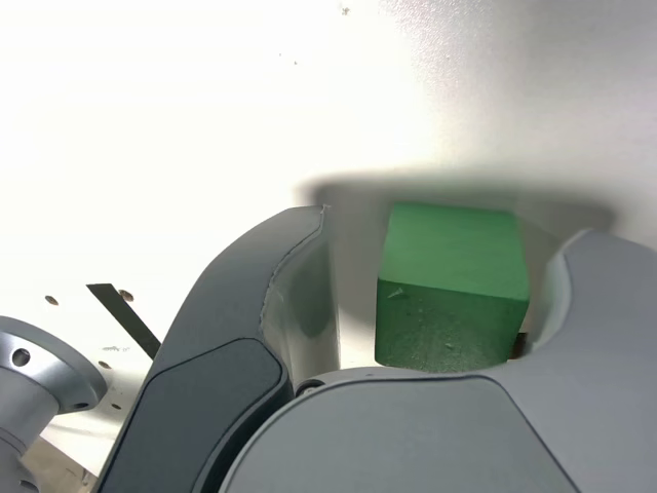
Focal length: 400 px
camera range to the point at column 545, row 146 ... 114mm
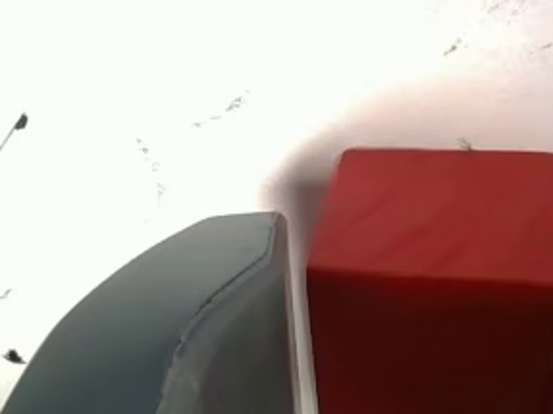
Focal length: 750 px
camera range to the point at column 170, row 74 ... 149mm
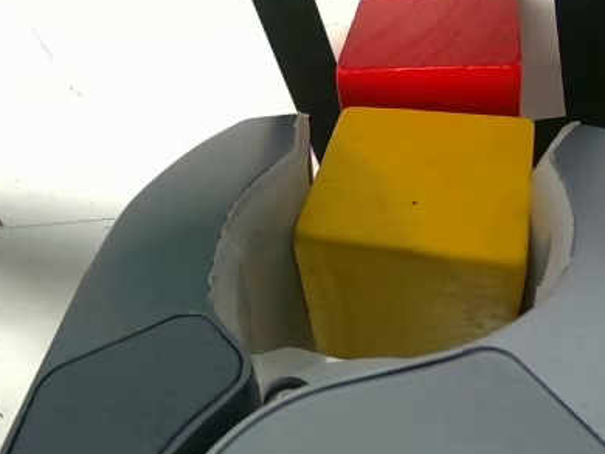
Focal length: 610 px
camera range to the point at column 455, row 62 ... 128mm
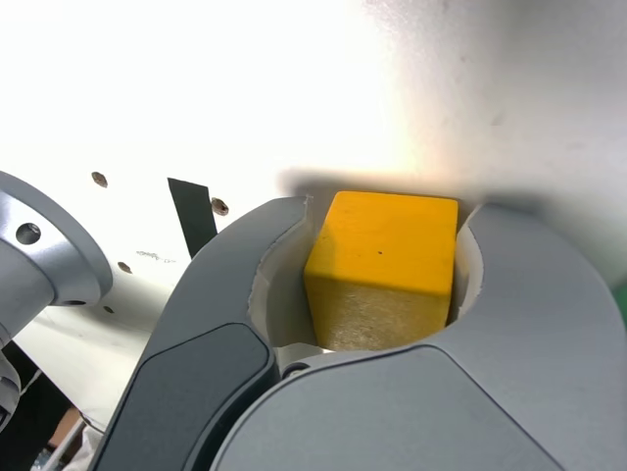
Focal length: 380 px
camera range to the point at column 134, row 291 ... 245mm
